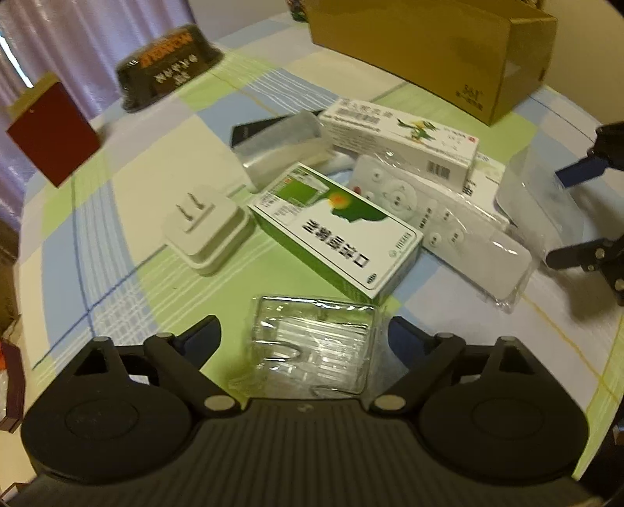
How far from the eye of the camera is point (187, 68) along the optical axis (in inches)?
15.54

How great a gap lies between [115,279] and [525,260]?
1.083 ft

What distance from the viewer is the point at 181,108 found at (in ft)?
1.19

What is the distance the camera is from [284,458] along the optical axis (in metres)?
0.04

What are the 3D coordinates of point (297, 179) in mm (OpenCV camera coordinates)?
(-6, -51, 212)

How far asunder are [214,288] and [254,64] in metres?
0.38

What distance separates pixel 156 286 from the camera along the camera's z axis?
222 millimetres

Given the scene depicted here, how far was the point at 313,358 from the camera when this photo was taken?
170mm

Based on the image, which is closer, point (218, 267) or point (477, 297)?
point (477, 297)

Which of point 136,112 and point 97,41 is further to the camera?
point 97,41

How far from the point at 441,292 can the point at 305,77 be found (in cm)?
32.7

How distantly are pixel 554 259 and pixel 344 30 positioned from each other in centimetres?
38.8

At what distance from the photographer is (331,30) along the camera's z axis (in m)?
0.35

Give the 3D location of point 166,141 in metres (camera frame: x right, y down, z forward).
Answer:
(-0.179, -0.138, 0.326)

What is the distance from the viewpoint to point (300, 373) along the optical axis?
0.17 meters

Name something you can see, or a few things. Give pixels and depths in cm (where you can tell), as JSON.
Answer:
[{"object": "small clear plastic box", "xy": [312, 343]}, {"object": "white plug adapter", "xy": [206, 230], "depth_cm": 20.8}, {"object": "plastic bag", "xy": [436, 218], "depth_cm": 18.0}, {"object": "green-and-white medicine box", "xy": [335, 230], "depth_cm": 18.3}]

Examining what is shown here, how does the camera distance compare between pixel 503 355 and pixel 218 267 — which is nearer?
pixel 503 355

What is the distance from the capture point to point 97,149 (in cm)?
36.0
